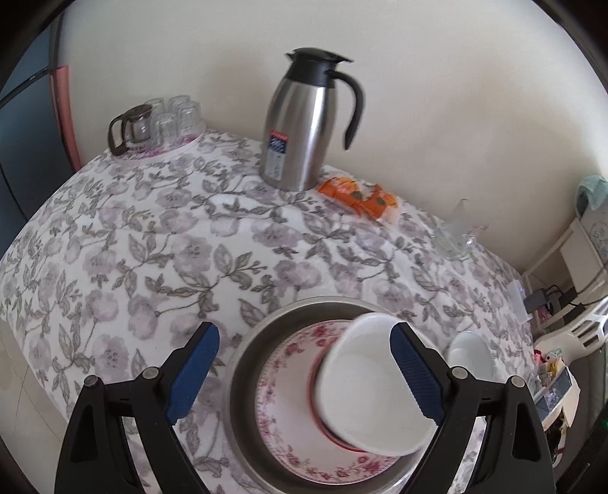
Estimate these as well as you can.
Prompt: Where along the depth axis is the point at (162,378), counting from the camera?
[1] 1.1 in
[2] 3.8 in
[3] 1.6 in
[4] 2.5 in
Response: 4

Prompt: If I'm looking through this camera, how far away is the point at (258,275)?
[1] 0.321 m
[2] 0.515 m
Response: 1

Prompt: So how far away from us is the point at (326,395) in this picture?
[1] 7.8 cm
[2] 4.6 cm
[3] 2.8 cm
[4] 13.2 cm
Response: 4

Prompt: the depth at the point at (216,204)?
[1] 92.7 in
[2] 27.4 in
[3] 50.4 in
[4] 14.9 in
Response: 4

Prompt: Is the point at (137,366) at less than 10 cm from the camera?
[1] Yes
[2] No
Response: 2

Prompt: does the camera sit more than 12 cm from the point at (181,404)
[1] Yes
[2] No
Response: 2

